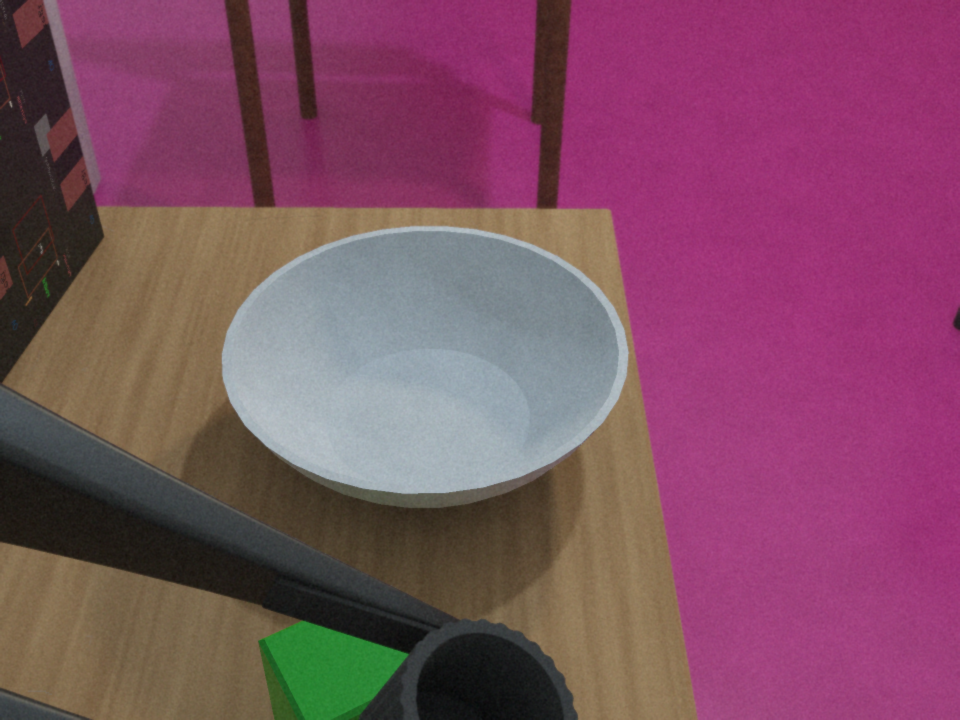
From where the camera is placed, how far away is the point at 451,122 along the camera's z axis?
182.6cm

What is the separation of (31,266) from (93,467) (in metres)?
0.263

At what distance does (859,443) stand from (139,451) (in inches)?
42.03

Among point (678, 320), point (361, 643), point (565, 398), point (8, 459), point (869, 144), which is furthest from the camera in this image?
point (869, 144)

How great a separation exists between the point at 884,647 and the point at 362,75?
130.4 cm

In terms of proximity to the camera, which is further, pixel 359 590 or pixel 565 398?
pixel 565 398

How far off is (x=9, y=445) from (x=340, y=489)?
6.27 inches

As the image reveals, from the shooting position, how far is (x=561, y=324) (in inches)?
15.59

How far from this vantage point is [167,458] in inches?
14.82

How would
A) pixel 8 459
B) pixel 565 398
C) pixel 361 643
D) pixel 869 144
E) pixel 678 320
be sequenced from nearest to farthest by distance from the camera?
pixel 8 459 < pixel 361 643 < pixel 565 398 < pixel 678 320 < pixel 869 144

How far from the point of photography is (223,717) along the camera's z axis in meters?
0.305

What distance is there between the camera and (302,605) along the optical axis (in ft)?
0.625

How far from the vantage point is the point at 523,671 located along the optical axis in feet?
0.621

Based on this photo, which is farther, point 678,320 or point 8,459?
point 678,320

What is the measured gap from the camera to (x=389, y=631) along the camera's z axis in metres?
0.194

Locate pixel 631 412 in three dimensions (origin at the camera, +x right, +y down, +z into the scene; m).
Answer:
(0.054, 0.019, 0.396)

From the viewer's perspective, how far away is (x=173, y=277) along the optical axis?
451 millimetres

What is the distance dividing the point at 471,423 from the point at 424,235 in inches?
2.96

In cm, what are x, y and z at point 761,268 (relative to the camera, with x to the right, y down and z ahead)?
(38.9, -12.6, 153.8)

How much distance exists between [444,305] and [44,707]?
27.5cm

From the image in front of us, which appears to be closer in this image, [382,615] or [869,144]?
[382,615]

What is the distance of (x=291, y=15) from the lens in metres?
1.712

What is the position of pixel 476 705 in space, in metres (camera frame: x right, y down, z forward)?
(-0.001, 0.062, 0.201)
